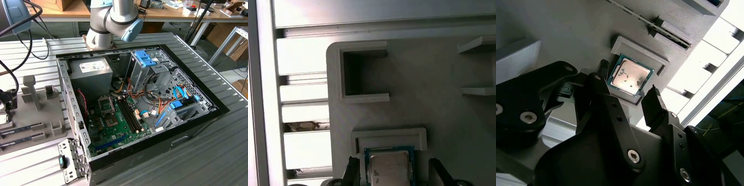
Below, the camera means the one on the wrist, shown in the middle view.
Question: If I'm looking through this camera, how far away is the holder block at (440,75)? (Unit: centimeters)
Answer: 17.3 cm, roughly.

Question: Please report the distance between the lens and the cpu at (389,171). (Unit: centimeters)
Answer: 16.4 cm from the camera.

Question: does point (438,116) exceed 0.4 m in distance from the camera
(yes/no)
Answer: No.

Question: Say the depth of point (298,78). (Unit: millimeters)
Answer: Looks like 186 mm.

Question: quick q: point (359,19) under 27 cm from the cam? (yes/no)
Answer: Yes.

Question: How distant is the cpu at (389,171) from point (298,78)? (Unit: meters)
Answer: That's roughly 0.107 m.

